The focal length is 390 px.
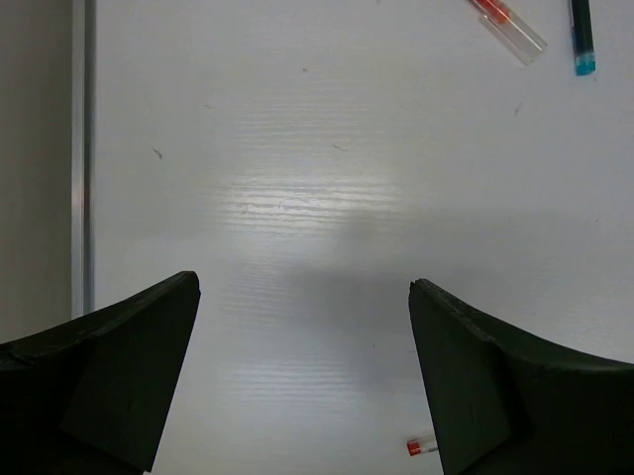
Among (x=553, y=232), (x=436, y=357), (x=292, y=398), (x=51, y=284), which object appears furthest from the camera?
(x=51, y=284)

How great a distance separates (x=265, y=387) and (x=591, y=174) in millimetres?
257

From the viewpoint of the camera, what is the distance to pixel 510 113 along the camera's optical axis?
0.248 m

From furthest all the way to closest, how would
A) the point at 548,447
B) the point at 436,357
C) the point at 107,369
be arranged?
the point at 436,357 > the point at 107,369 > the point at 548,447

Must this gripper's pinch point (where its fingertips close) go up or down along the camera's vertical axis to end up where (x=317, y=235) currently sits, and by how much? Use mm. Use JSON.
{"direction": "up", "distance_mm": 21}

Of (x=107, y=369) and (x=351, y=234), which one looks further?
(x=351, y=234)

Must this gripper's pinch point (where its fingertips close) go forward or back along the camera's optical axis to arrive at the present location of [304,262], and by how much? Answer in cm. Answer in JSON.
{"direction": "forward", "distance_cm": 11.5}

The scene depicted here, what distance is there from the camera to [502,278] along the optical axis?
9.95 inches

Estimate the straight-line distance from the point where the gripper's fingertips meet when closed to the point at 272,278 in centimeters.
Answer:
12.1

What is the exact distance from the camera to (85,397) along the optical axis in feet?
0.262

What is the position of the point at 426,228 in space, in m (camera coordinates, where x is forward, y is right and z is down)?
(0.256, 0.072, -0.009)

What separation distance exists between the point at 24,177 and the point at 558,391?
1.102 feet

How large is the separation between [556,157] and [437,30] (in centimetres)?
11.2

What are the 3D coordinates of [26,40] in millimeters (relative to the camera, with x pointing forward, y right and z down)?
(273, -206, -142)

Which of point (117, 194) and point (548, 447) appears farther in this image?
point (117, 194)

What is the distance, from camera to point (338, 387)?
0.267 meters

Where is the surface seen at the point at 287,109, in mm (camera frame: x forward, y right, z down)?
(261, -20, -89)

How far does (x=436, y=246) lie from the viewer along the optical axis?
25.6 centimetres

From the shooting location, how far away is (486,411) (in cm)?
8.1

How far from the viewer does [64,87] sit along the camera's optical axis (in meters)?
0.279

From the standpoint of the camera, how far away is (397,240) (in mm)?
258

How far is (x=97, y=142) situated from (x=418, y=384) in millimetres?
281

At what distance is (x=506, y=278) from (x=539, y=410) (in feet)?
0.689

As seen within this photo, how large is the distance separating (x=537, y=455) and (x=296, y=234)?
0.685 ft

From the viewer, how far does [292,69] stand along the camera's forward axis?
260 mm

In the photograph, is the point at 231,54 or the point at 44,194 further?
the point at 44,194

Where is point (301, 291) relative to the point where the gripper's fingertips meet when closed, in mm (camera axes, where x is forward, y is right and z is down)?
(116, -5, 18)
